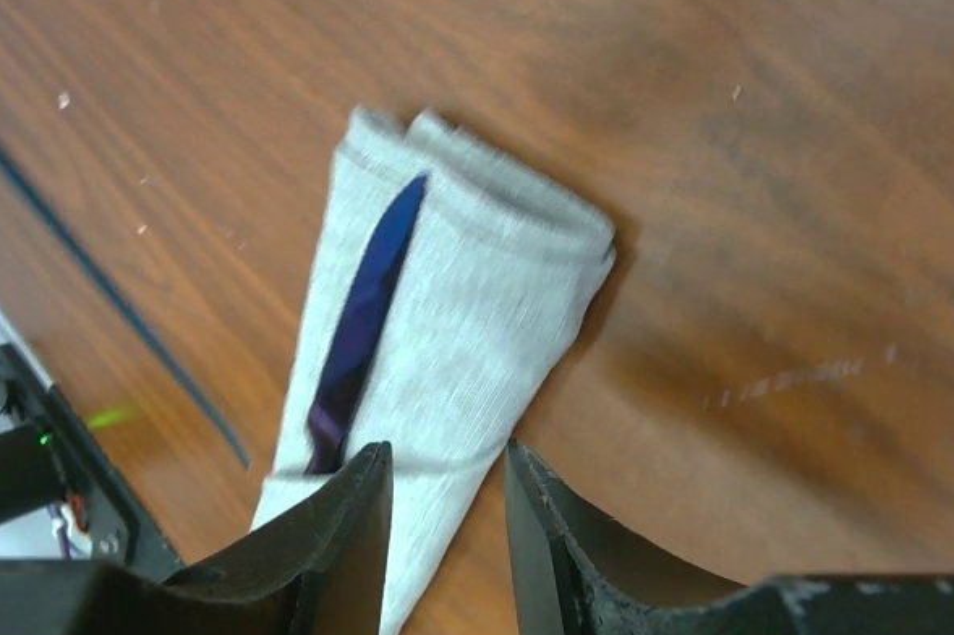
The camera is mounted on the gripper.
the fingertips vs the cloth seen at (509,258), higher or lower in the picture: Lower
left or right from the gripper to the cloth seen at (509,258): Right
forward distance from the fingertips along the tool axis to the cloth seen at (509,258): 49 millimeters
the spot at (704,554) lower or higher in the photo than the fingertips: Lower
